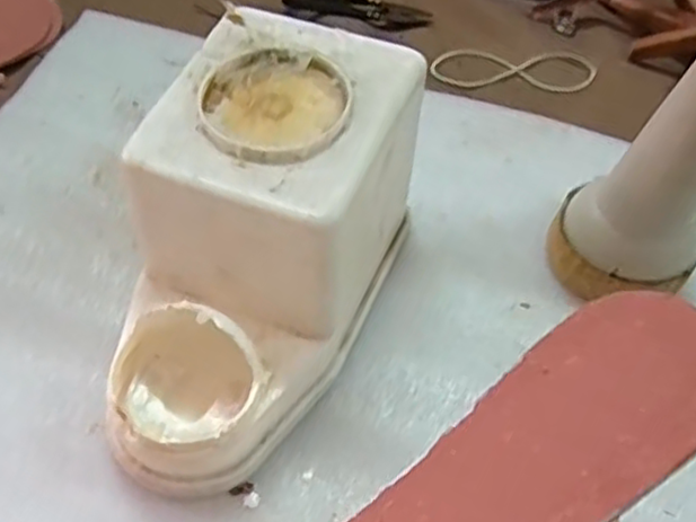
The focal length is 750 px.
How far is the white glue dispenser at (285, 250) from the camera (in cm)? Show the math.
Opposite edges: (252, 6), (196, 498)
Actual span ≈ 22.6 cm
Span in the image = √((252 − 196)² + (498 − 6)²) = 495 px
Distance from the camera = focal length × actual span / span in the image = 750 × 22.6 / 495 = 34.2 cm
